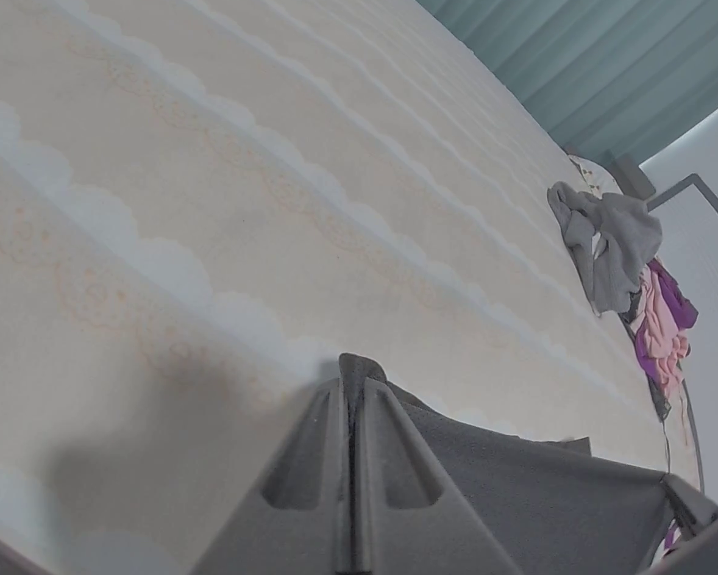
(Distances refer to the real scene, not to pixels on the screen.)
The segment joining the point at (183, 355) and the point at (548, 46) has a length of 1.612 m.
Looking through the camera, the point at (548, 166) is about 0.594 m away.
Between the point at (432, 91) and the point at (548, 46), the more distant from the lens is the point at (548, 46).
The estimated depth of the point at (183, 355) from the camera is 0.083 m.
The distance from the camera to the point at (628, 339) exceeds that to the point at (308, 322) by 0.329 m.
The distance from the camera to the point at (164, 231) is 0.090 m.
